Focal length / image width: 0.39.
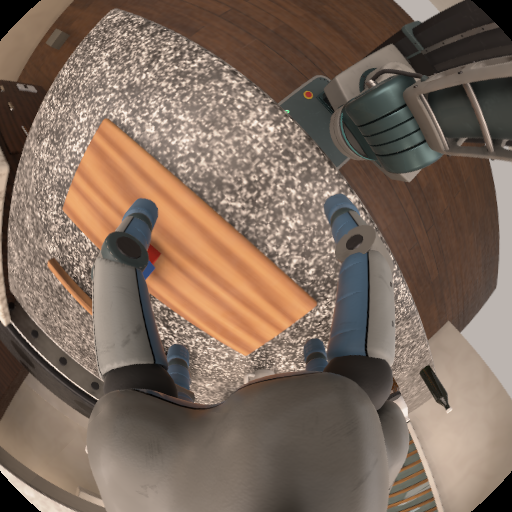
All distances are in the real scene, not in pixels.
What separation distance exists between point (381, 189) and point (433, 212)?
2.194 feet

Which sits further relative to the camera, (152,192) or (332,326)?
(152,192)

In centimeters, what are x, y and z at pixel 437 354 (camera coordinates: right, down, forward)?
(250.7, 136.0, 173.4)

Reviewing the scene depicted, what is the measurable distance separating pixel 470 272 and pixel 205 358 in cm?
314.0

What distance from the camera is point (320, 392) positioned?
2.7 centimetres

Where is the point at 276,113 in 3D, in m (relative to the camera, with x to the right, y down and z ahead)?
(0.035, -0.241, 0.281)

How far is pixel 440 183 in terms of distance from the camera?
3.751 ft

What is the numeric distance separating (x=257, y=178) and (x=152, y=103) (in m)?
0.249

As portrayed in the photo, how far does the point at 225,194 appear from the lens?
1.107 ft

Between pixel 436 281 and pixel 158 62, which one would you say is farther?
pixel 436 281

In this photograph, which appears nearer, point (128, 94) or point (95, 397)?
point (128, 94)

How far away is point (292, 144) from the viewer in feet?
0.998

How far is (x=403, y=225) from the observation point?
130.0cm

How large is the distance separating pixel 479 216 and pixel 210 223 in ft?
9.322

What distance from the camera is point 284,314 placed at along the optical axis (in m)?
0.426

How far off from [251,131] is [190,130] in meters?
0.105

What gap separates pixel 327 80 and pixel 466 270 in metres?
2.659

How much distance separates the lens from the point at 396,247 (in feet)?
4.517

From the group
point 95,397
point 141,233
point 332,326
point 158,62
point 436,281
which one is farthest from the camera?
point 436,281

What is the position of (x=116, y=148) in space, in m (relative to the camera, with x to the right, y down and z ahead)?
(-0.257, -0.198, 0.271)

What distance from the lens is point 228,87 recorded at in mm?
258

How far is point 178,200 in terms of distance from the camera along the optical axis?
1.052 feet

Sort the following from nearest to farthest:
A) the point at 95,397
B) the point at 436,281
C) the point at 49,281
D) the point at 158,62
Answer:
the point at 158,62 → the point at 49,281 → the point at 95,397 → the point at 436,281
